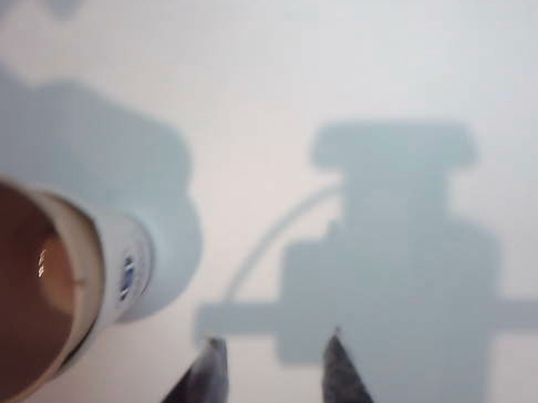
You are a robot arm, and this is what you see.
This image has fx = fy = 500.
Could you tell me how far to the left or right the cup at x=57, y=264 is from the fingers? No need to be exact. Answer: 12 centimetres to the left
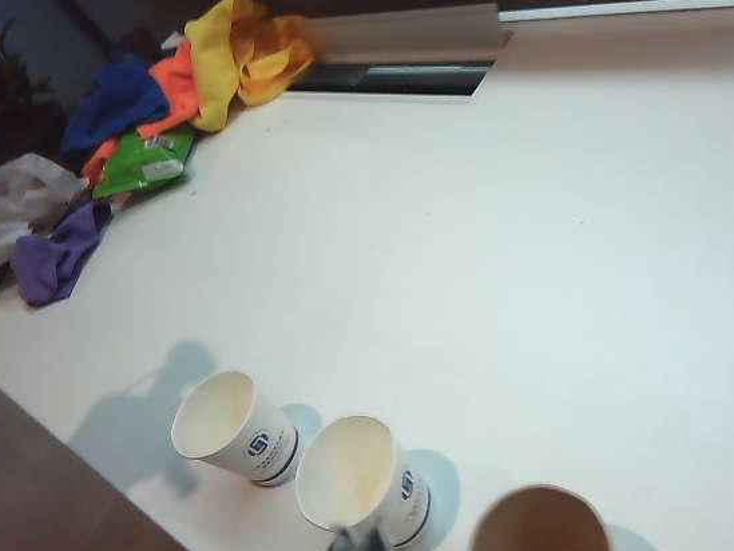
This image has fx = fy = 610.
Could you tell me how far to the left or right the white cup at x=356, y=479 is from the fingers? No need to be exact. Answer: 4 centimetres to the left
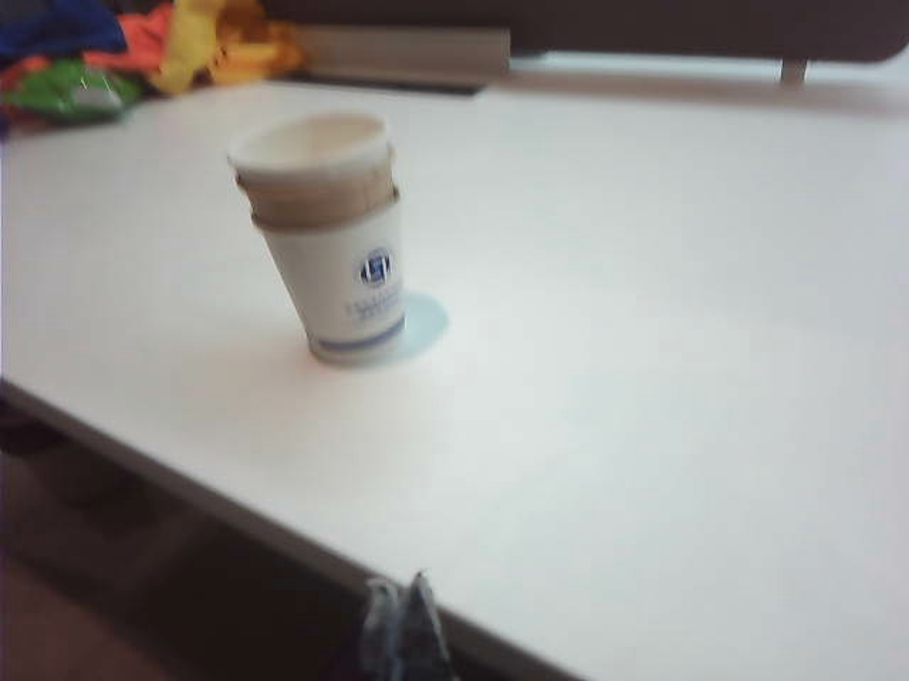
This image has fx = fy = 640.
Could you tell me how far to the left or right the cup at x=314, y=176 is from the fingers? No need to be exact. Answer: 6 centimetres to the left
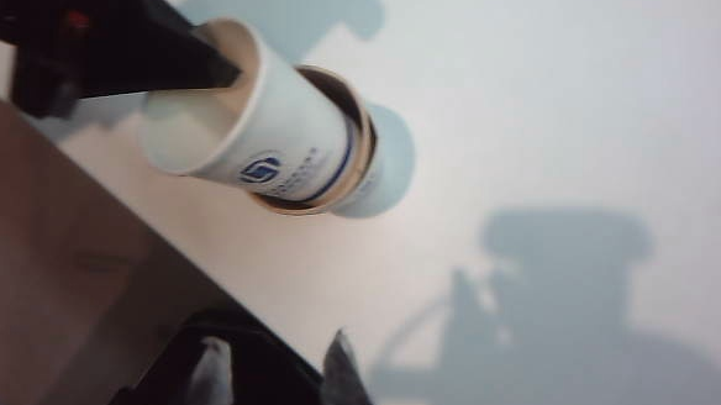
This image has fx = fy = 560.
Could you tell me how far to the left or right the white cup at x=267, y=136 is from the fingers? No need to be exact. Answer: 2 centimetres to the left
